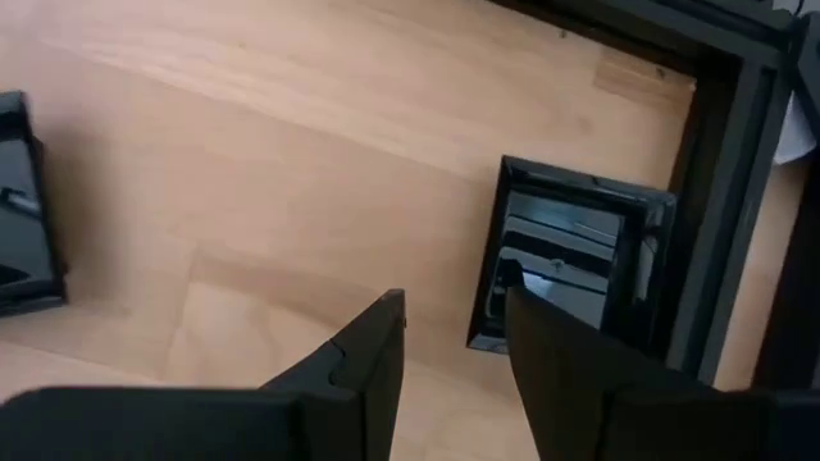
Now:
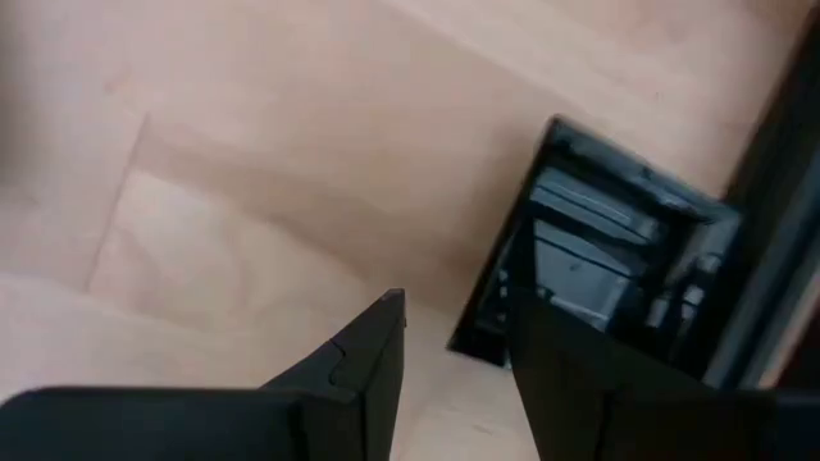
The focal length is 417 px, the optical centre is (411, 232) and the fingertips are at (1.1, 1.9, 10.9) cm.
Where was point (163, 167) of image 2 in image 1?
[213, 278]
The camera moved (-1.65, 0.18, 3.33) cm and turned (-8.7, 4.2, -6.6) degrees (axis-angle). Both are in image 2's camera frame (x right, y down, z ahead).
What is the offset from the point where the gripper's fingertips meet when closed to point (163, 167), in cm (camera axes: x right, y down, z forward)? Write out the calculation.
In image 1: (213, 278)
Lens distortion: small
Corrected for the turn = (213, 278) rotated by (8.7, -4.2, 6.6) degrees = (174, 189)
Parallax in y = 189 - 167 = 22 px
Pixels from centre = 189 - 232 = -43 px
Depth = (focal length * move down - pixels from centre * move ahead) / parallax = (417 * 0.18 - (-43) * 3.33) / 22 = (75.06 - (-143.19)) / 22 = 218.25 / 22 = 9.9 cm
Right of the camera = (x - centre x) * depth / focal length = (163 - 411) * 9.9 / 417 = -5.9 cm
Down from the camera = (y - centre y) * depth / focal length = (167 - 232) * 9.9 / 417 = -1.5 cm
Offset = (right, down, depth) - fingertips = (-5.9, -1.5, 9.9) - (1.1, 1.9, 10.9) = (-7.0, -3.4, -1.0) cm
Between the fingers? no
